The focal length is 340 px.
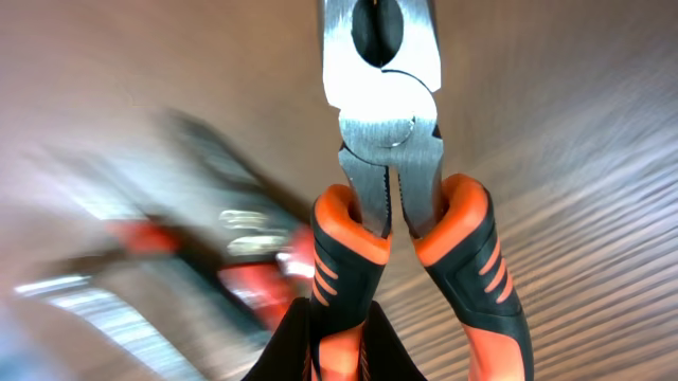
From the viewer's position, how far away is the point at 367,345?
0.224 ft

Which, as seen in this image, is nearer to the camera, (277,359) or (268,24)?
(277,359)

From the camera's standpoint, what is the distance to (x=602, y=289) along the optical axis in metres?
0.165

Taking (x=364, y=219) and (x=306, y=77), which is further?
(x=306, y=77)

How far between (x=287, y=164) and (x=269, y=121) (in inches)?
0.82

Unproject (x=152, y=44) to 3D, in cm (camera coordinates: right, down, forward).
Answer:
(-7.8, -6.1, 14.4)

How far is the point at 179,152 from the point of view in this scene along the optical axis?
0.522 ft

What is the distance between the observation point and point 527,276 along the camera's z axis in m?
0.166

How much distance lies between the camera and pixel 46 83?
0.153 meters

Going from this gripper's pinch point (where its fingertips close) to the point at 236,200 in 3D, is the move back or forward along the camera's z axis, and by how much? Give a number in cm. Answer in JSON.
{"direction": "forward", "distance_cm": 7.0}

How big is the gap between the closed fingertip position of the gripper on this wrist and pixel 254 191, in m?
0.085

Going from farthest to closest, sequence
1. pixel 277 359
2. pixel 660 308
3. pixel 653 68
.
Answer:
pixel 660 308 → pixel 653 68 → pixel 277 359

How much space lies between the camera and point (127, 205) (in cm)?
17.1

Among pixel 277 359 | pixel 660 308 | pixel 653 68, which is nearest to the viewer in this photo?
pixel 277 359

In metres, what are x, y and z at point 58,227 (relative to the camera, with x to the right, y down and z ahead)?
(-0.145, 0.020, 0.178)

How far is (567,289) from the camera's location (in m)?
0.166

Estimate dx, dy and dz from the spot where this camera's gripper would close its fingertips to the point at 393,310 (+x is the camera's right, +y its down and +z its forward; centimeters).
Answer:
(3.0, 2.8, 8.4)

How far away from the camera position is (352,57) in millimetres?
65

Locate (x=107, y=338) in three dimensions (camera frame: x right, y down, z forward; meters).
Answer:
(-0.135, 0.088, 0.201)

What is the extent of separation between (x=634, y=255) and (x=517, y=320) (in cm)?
12.9

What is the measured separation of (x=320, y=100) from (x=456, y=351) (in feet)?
0.491

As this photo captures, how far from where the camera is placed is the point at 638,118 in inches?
5.46

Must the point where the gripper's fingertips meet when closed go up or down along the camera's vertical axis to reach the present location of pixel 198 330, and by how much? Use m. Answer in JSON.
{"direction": "down", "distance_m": 0.045}

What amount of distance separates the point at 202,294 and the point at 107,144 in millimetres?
89

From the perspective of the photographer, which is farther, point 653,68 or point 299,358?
point 653,68

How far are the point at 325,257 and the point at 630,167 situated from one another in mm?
149

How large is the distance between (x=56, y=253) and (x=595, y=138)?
269 mm
